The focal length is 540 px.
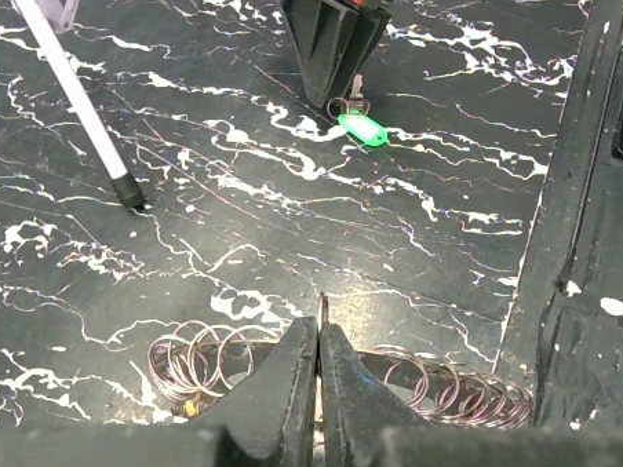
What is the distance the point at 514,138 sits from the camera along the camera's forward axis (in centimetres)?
44.5

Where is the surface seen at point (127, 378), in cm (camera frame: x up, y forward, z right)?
(-10.0, 37.0, -12.7)

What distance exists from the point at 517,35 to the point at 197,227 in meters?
0.343

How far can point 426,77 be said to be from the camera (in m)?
0.490

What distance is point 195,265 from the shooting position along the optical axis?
1.352 ft

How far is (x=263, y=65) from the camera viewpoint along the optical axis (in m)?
0.518

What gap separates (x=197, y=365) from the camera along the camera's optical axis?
0.370m

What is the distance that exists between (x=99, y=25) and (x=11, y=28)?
0.099 meters

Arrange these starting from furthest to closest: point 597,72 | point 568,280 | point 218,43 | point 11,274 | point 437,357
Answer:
point 218,43 → point 597,72 → point 11,274 → point 568,280 → point 437,357

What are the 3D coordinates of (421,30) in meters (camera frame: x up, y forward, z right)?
(0.192, 0.522, 0.104)

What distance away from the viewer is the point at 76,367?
1.241 feet

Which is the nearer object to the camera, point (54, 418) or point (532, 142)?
point (54, 418)

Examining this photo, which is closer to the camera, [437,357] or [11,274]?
[437,357]

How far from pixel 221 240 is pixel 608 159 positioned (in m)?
0.316

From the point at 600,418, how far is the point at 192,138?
38.0cm

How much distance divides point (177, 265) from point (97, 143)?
4.36 inches

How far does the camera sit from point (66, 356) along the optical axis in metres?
0.384

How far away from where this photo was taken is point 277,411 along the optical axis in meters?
0.083

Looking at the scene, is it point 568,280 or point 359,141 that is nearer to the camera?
point 568,280

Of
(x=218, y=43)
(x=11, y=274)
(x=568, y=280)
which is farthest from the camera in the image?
(x=218, y=43)

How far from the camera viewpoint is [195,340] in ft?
1.234

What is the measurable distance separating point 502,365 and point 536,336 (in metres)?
0.033

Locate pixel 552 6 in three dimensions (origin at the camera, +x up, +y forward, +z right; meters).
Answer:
(0.218, 0.524, 0.232)
